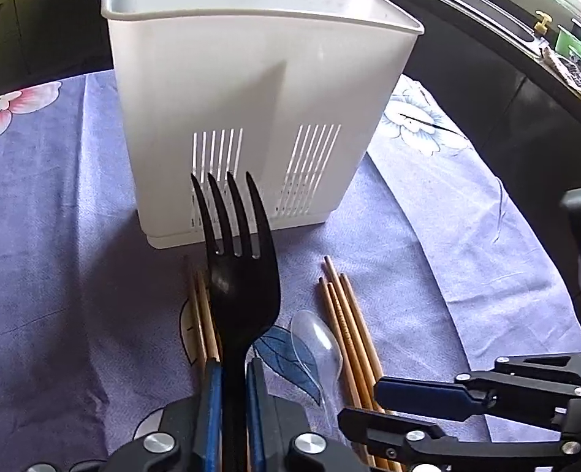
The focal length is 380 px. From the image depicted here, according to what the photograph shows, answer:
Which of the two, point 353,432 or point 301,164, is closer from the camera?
point 353,432

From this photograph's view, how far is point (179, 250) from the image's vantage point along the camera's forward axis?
237 millimetres

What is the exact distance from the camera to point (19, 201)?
0.233 metres

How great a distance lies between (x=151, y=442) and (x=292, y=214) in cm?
19.1

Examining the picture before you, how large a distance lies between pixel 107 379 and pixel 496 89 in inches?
31.62

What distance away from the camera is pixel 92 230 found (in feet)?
0.753

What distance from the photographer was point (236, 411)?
4.24 inches

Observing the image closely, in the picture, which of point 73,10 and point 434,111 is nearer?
point 434,111

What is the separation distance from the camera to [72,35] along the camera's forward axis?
1398 mm

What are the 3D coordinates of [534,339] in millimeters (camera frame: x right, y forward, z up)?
(212, 264, -78)

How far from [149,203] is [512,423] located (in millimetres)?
285

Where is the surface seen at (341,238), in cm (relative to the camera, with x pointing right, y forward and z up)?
(3.7, 27.3, -0.2)

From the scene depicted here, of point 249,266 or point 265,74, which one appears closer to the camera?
point 249,266

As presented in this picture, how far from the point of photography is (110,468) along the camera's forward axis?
60 mm

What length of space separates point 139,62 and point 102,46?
1924 mm

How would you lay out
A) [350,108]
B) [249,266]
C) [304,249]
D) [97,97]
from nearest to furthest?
1. [249,266]
2. [350,108]
3. [304,249]
4. [97,97]

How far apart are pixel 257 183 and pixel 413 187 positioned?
0.579 feet

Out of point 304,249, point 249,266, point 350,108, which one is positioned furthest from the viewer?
point 304,249

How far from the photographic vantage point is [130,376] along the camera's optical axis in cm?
18.4

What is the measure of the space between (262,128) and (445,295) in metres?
0.182

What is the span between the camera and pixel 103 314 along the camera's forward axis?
199 millimetres

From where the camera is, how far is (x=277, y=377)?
203mm

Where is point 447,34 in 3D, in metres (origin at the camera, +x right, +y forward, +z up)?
(0.336, 0.651, 0.419)
